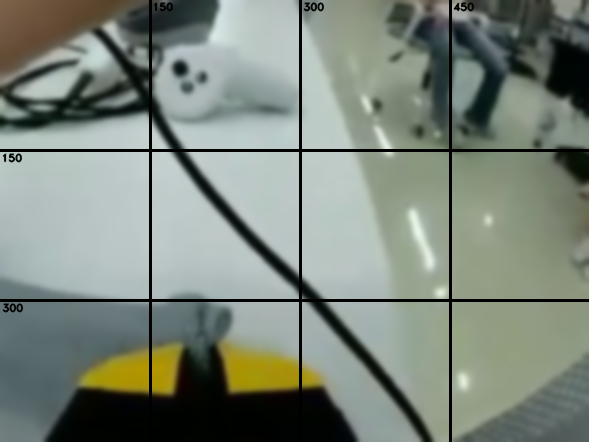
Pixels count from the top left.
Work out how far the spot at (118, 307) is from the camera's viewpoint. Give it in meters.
Approximately 0.19 meters.
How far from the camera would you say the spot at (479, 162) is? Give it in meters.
Approximately 2.36 meters.
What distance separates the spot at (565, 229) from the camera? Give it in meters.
Approximately 1.94 meters.
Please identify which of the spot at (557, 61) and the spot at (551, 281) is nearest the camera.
The spot at (551, 281).
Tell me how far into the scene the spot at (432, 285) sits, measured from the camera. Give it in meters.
Approximately 1.55 meters.
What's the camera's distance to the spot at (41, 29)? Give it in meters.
Approximately 0.10 meters.
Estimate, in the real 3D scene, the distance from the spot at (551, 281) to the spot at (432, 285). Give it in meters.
Approximately 0.62 meters.
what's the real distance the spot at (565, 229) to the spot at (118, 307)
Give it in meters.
Approximately 2.33 meters.
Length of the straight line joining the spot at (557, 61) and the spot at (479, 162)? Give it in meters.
Approximately 2.61 meters.
